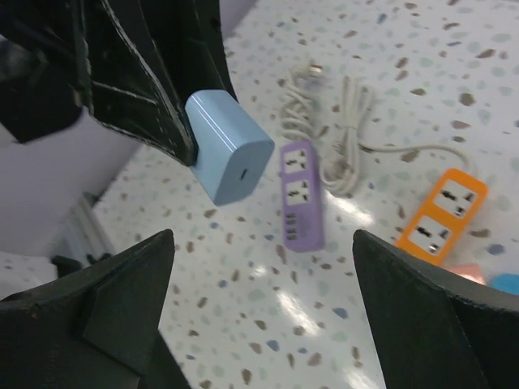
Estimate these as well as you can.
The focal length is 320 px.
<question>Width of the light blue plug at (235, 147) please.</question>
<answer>5.1 centimeters.</answer>
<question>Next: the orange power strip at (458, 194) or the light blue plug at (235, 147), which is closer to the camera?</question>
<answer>The light blue plug.</answer>
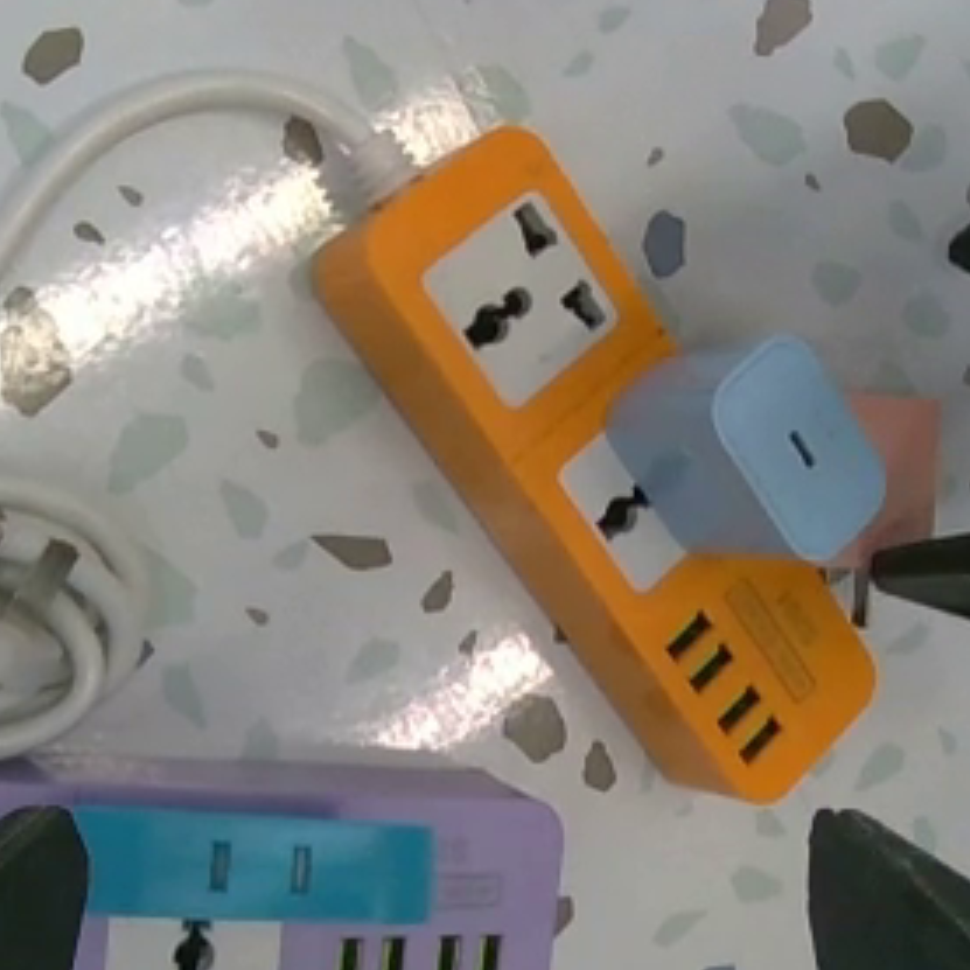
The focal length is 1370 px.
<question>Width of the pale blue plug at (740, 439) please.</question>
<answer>4.6 centimeters.</answer>
